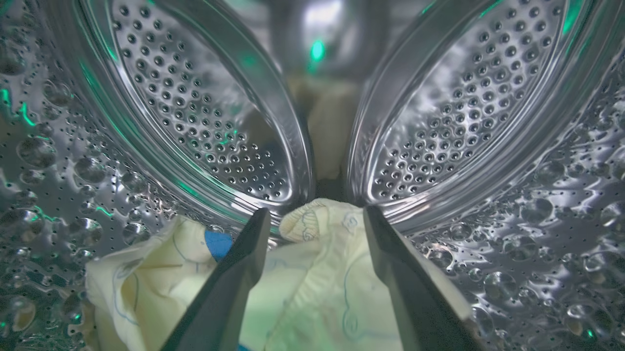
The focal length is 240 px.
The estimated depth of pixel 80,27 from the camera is 16.7 centimetres.
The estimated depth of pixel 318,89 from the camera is 21.1 centimetres.
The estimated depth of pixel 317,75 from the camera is 20.6 centimetres.
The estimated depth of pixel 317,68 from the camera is 20.3 centimetres.
